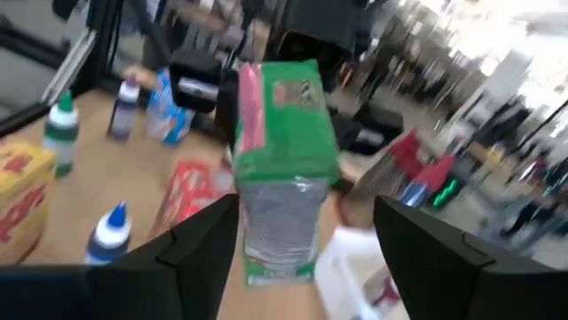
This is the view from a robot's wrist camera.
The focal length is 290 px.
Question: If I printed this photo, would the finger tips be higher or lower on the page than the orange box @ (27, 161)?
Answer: Lower.

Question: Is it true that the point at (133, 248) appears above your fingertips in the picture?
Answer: No.

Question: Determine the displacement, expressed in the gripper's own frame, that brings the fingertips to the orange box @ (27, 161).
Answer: Left 223 mm, down 30 mm and forward 124 mm.

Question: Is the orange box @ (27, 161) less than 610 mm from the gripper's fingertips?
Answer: Yes.

